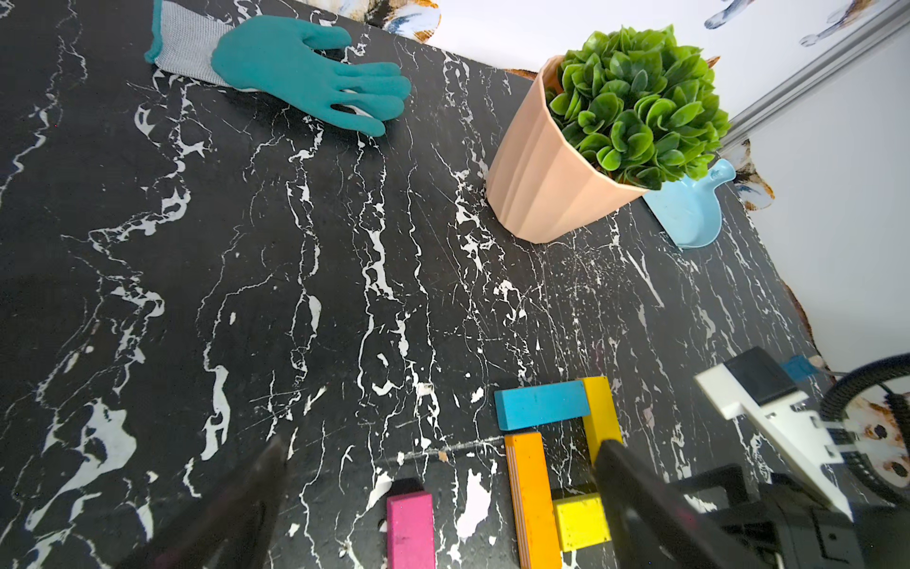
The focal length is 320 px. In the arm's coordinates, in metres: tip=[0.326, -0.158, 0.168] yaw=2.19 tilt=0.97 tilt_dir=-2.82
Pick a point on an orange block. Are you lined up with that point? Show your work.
Orange block: at (532, 502)
Spot straight below the gripper: (359, 447)
Error right in the image ≈ 0.132 m
Error up in the image ≈ -0.037 m
Image right, in the arm's axes = (cos(yaw), sin(yaw)) = (cos(2.19), sin(2.19)) = (-0.580, 0.814)
Image up, in the arm's axes = (-sin(yaw), cos(yaw)) = (-0.814, -0.580)
Move = error right * image right + error up * image up = 0.132 * (-0.580, 0.814) + (-0.037) * (-0.814, -0.580) = (-0.046, 0.129) m
New position = tip + move = (0.326, -0.158) + (-0.046, 0.129) = (0.280, -0.029) m
Length of the move = sqrt((-0.046)^2 + 0.129^2) = 0.137 m
Lined up (within 0.02 m)? 0.137 >= 0.02, so no
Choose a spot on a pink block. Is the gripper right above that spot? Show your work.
Pink block: at (409, 508)
Spot straight below the gripper: (359, 447)
Error right in the image ≈ 0.034 m
Error up in the image ≈ -0.034 m
Image right, in the arm's axes = (cos(yaw), sin(yaw)) = (cos(2.19), sin(2.19)) = (-0.580, 0.814)
Image up, in the arm's axes = (-sin(yaw), cos(yaw)) = (-0.814, -0.580)
Move = error right * image right + error up * image up = 0.034 * (-0.580, 0.814) + (-0.034) * (-0.814, -0.580) = (0.008, 0.047) m
New position = tip + move = (0.326, -0.158) + (0.008, 0.047) = (0.334, -0.111) m
Length of the move = sqrt(0.008^2 + 0.047^2) = 0.048 m
Lined up (within 0.02 m)? 0.048 >= 0.02, so no
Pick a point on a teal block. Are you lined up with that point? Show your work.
Teal block: at (535, 406)
Spot straight below the gripper: (359, 447)
Error right in the image ≈ 0.143 m
Error up in the image ≈ 0.028 m
Image right, in the arm's axes = (cos(yaw), sin(yaw)) = (cos(2.19), sin(2.19)) = (-0.580, 0.814)
Image up, in the arm's axes = (-sin(yaw), cos(yaw)) = (-0.814, -0.580)
Move = error right * image right + error up * image up = 0.143 * (-0.580, 0.814) + 0.028 * (-0.814, -0.580) = (-0.106, 0.100) m
New position = tip + move = (0.326, -0.158) + (-0.106, 0.100) = (0.220, -0.058) m
Length of the move = sqrt((-0.106)^2 + 0.100^2) = 0.146 m
Lined up (within 0.02 m)? 0.146 >= 0.02, so no
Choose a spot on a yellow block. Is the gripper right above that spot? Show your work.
Yellow block: at (583, 530)
Spot straight below the gripper: (359, 447)
Error right in the image ≈ 0.176 m
Error up in the image ≈ -0.057 m
Image right, in the arm's axes = (cos(yaw), sin(yaw)) = (cos(2.19), sin(2.19)) = (-0.580, 0.814)
Image up, in the arm's axes = (-sin(yaw), cos(yaw)) = (-0.814, -0.580)
Move = error right * image right + error up * image up = 0.176 * (-0.580, 0.814) + (-0.057) * (-0.814, -0.580) = (-0.056, 0.176) m
New position = tip + move = (0.326, -0.158) + (-0.056, 0.176) = (0.270, 0.018) m
Length of the move = sqrt((-0.056)^2 + 0.176^2) = 0.185 m
Lined up (within 0.02 m)? 0.185 >= 0.02, so no
